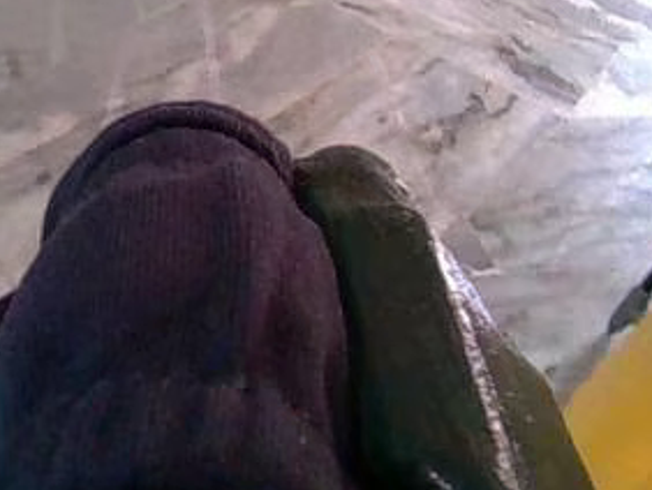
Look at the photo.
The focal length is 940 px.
Which one is more in the foreground, the point at [472, 5] or the point at [463, 174]? Answer in JSON. -> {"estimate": "point at [463, 174]"}
Depth reading at the point at [556, 35] (feet)? Answer in JSON. -> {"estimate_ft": 5.6}
How far into the scene is the point at [408, 322], counting from the camera (feet)? Answer in JSON. -> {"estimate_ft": 0.2}
